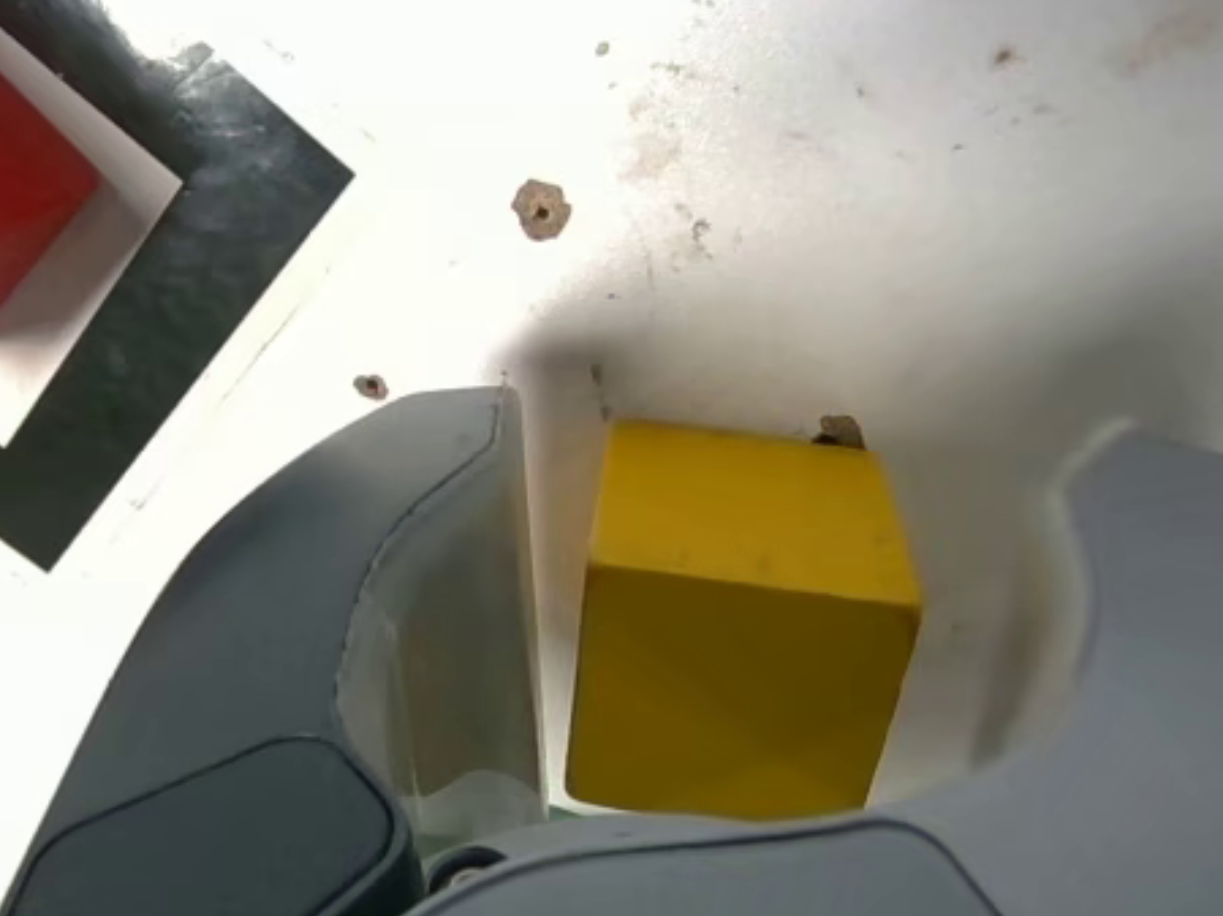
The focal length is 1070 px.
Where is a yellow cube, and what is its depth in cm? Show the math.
Pixel: (740, 621)
Endpoints: (583, 609), (915, 646)
Apparent size = sqrt((915 - 583)^2 + (646 - 609)^2) = 334 px
Actual size: about 3.9 cm
Depth = focal length * actual size / apparent size = 1070 * 3.9 / 334 = 12.5 cm
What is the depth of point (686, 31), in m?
0.133
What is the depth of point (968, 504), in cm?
16.0
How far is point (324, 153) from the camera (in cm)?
14.8
